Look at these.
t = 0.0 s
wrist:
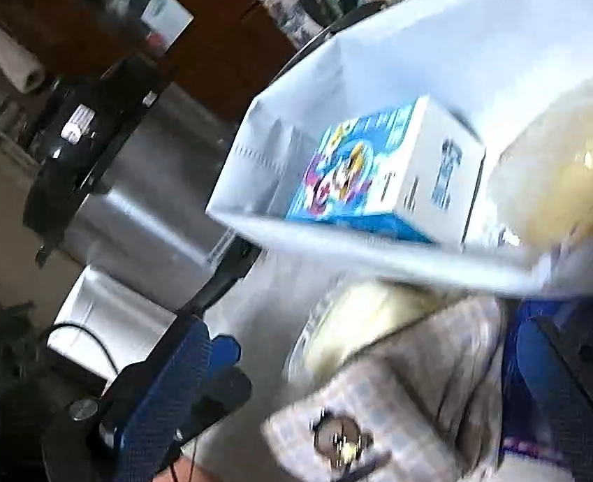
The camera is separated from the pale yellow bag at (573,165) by 120 mm.
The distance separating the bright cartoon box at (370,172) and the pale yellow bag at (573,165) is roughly 136 mm.
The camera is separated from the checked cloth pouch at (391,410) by 157 mm.
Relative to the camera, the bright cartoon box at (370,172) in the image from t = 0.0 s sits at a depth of 247 mm.
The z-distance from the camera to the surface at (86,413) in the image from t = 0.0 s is 78 mm.
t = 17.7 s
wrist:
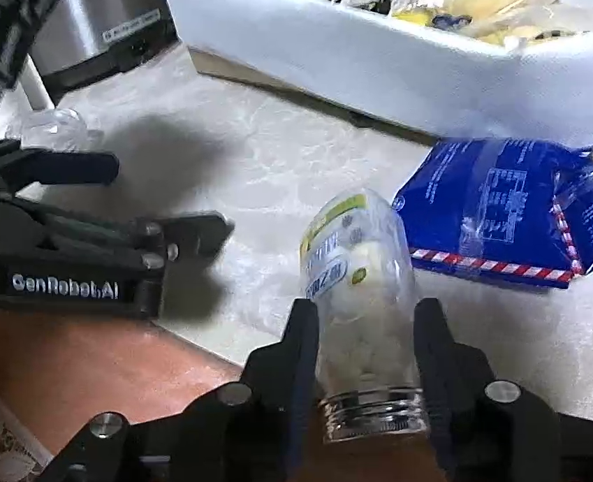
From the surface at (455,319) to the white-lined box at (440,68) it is 96 mm.
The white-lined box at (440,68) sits 148 mm from the camera.
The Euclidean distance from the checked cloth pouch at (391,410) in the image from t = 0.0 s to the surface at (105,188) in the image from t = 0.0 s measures 314 mm.
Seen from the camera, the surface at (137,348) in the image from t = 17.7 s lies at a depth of 162 mm.
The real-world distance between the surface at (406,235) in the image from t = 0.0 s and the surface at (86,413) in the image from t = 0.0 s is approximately 195 mm.
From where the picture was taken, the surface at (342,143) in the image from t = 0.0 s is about 289 mm away.
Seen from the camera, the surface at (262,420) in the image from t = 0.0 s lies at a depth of 294 mm.
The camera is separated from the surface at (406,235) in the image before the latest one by 236 mm.
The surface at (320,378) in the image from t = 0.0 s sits 235 mm from the camera.
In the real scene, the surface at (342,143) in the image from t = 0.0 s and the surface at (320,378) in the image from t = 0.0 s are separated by 155 mm, point to point.
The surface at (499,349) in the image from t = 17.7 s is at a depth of 135 mm.
